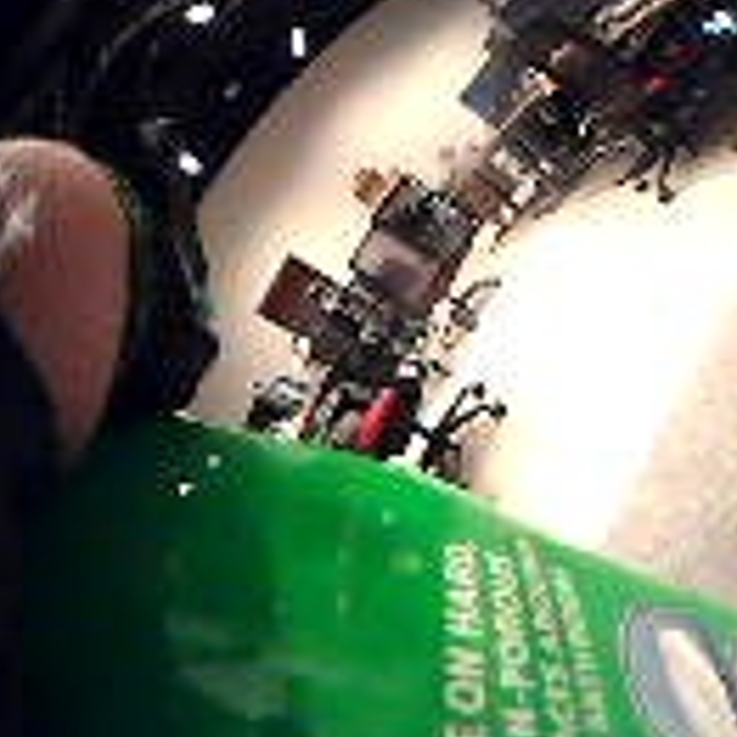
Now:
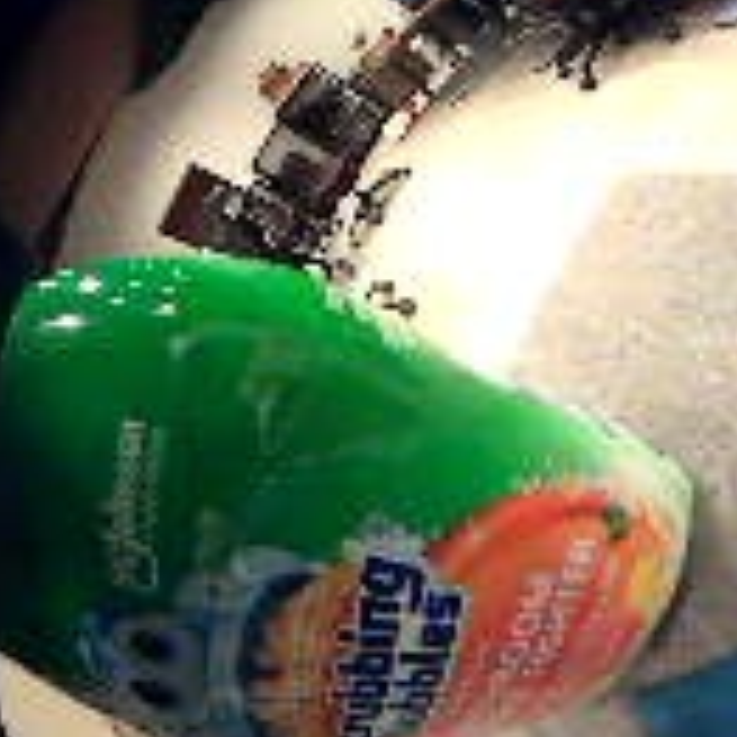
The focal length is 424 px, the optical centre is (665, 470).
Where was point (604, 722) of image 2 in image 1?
out of view
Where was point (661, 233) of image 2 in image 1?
out of view
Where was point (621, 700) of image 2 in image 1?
out of view
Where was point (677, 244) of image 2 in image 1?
out of view
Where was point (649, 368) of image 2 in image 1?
out of view
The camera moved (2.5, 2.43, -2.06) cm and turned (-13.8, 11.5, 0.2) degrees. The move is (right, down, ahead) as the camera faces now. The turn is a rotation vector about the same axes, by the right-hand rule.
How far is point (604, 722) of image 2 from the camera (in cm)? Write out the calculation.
Same point in image 1: out of view, so can't triangulate
Depth by eye ≈ 14.6 cm
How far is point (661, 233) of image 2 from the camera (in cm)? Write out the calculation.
Same point in image 1: out of view, so can't triangulate
Depth by eye ≈ 18.3 cm
